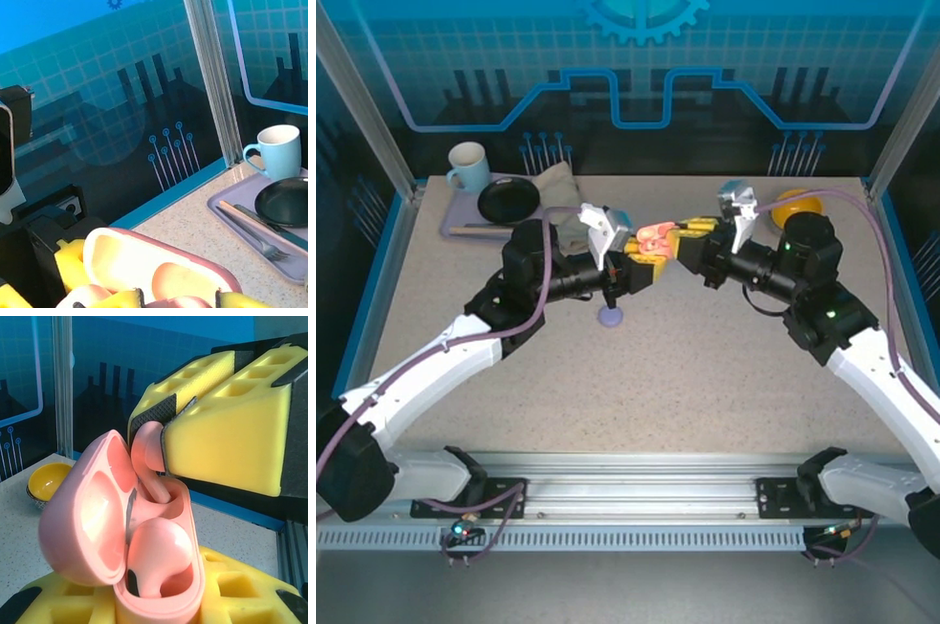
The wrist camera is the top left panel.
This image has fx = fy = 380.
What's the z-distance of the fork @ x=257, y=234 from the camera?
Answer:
Roughly 25.8 inches.
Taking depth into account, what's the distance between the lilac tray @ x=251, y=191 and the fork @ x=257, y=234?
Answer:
Roughly 5.3 inches.
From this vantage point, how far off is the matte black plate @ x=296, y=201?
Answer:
Roughly 27.2 inches.
